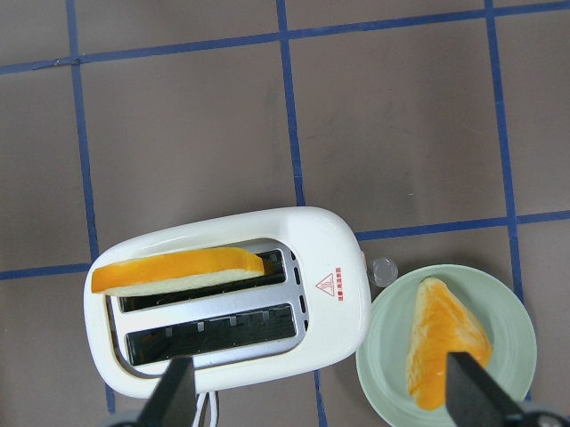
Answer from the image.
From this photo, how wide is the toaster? About 12.8cm, judging by the image.
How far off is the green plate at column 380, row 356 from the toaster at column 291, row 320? Looks like 18.6cm.
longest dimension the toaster Around 21.7cm, longest side.
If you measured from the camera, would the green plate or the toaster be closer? The closer one is the toaster.
